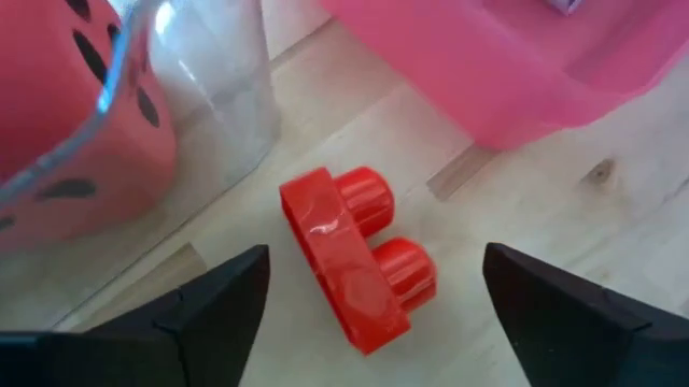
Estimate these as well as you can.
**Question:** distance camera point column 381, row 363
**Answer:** 13.8cm

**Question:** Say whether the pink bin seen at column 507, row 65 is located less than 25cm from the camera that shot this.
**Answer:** Yes

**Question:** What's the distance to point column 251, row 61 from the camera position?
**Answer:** 16.7cm

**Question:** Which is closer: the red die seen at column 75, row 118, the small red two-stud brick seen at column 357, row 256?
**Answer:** The red die

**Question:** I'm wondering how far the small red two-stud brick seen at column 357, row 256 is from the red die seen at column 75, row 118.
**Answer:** 8.8cm

